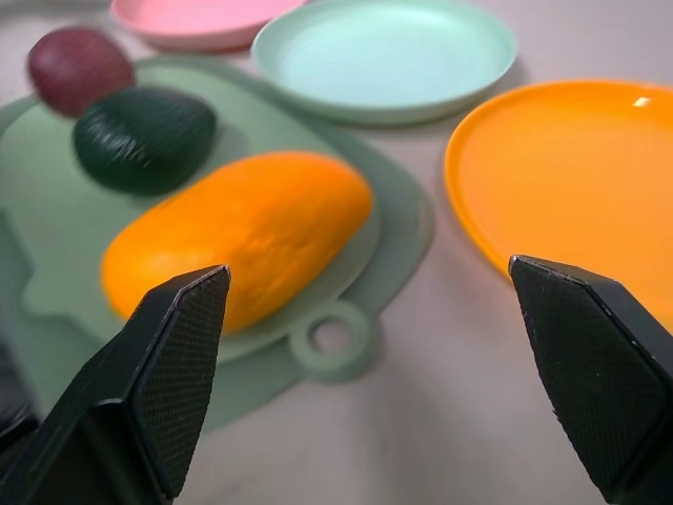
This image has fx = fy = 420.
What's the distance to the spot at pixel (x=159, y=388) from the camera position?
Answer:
around 62 millimeters
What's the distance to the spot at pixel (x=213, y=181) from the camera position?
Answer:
around 158 millimeters
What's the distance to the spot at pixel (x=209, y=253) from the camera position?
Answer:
around 138 millimeters
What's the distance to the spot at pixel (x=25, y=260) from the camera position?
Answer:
around 213 millimeters
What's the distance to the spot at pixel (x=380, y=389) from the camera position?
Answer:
around 160 millimeters
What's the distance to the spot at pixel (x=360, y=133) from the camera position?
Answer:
around 262 millimeters
